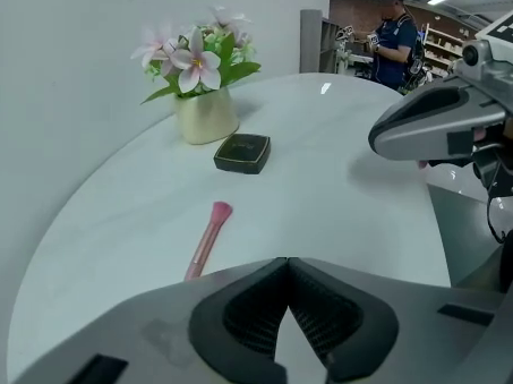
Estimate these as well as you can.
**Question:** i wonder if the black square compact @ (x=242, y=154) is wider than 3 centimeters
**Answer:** yep

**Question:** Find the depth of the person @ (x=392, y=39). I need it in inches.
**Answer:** Somewhere near 44.3 inches.

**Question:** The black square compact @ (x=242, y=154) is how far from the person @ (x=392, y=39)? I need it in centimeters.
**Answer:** Approximately 182.7 centimeters.

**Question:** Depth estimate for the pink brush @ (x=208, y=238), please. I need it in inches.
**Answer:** Roughly 5.9 inches from the viewpoint.

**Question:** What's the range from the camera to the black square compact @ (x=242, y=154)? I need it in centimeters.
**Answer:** It's about 20.9 centimeters away.

